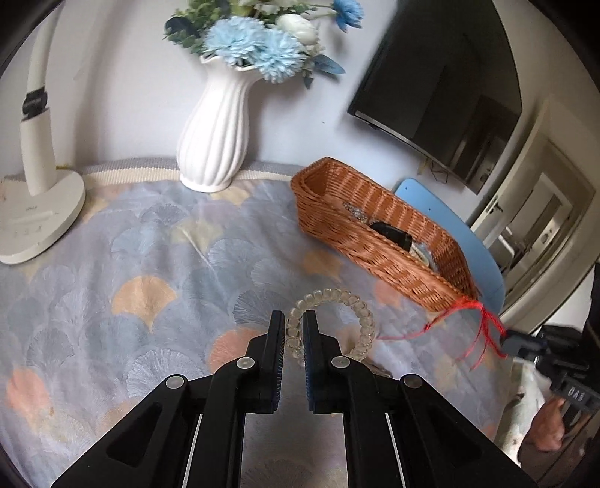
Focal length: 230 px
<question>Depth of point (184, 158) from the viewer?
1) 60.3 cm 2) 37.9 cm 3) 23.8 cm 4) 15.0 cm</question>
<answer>3)</answer>
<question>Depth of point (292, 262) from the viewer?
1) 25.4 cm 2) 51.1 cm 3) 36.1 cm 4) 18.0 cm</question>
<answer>1)</answer>
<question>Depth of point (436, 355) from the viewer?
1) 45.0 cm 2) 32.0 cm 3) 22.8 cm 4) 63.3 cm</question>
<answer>3)</answer>
